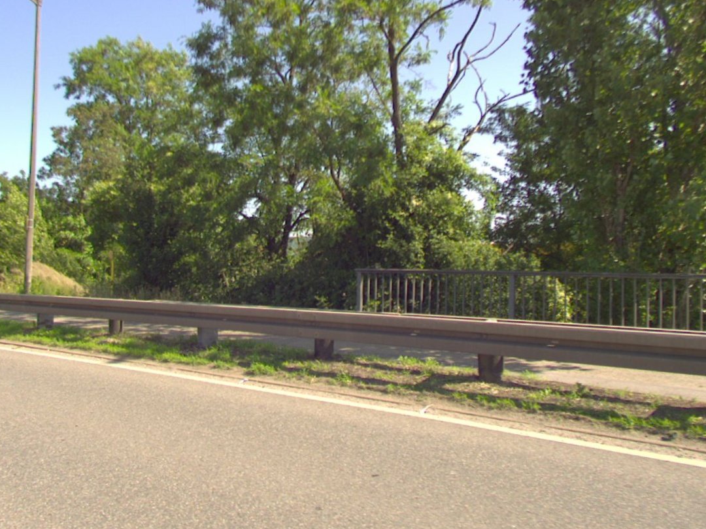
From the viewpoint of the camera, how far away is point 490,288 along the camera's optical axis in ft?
32.7

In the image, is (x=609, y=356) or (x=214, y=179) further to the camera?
(x=214, y=179)

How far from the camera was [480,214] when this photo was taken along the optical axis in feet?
38.3

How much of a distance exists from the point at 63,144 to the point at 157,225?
1876 cm

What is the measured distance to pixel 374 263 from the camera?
40.0ft

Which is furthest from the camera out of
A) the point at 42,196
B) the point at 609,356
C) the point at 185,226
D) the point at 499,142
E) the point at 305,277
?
the point at 42,196

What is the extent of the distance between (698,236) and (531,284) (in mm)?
2295

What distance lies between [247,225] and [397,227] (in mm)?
3864

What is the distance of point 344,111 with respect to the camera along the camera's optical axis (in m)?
9.72

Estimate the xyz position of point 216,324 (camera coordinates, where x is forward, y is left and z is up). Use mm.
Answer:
(8077, 1721, -737)

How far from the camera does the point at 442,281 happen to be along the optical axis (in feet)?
37.4

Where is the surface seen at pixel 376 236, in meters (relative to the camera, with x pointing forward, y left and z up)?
(11.98, -0.41, 0.51)

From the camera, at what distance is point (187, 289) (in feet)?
43.9

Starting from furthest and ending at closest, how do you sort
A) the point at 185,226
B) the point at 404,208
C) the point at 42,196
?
the point at 42,196
the point at 185,226
the point at 404,208

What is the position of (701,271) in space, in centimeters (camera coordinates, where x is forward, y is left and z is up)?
(873, -426, -7)

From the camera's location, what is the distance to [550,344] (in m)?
5.84

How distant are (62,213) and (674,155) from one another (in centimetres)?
2580

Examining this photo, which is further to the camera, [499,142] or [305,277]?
[499,142]

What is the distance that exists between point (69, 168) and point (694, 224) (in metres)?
25.5

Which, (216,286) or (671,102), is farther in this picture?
(216,286)

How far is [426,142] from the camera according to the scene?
11063 mm

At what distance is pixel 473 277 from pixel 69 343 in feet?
20.2

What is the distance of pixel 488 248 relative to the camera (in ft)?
39.8
